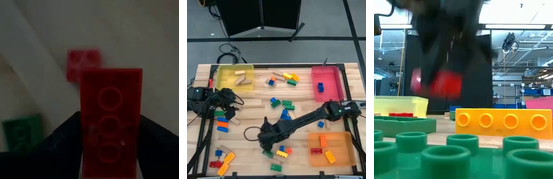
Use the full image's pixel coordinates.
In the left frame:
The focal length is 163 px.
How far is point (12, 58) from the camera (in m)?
0.18
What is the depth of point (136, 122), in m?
0.09
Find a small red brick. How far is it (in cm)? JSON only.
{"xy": [83, 62], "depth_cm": 15.4}
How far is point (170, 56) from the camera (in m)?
0.16
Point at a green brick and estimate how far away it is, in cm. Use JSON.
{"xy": [22, 131], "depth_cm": 16.0}
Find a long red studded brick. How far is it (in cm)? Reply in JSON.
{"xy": [110, 114], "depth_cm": 8.4}
